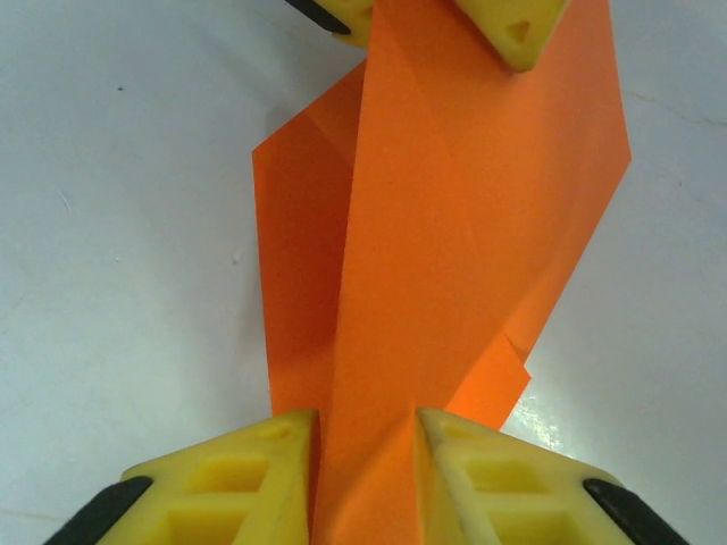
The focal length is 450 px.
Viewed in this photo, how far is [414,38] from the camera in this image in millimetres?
82

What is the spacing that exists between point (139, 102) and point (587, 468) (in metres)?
0.140

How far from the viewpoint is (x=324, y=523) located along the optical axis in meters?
0.081

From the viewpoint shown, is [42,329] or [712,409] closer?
[42,329]

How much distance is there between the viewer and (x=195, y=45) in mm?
139

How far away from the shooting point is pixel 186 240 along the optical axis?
11.6 centimetres

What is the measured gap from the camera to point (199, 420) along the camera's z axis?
0.334ft

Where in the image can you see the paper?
(454,206)

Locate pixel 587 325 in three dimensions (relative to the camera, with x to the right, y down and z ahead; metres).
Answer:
(0.070, 0.016, 0.136)

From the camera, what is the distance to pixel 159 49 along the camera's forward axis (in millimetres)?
136

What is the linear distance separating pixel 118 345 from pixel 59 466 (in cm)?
2.7

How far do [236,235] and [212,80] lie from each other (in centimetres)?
5.3

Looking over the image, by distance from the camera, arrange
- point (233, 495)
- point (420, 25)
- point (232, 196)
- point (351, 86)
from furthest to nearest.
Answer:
point (351, 86) → point (232, 196) → point (420, 25) → point (233, 495)

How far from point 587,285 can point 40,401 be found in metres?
0.151

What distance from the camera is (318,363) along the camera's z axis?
0.351 ft

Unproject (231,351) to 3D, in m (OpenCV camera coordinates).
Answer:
(-0.032, 0.019, 0.109)

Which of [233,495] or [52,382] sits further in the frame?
[52,382]

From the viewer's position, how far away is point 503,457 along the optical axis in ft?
0.232
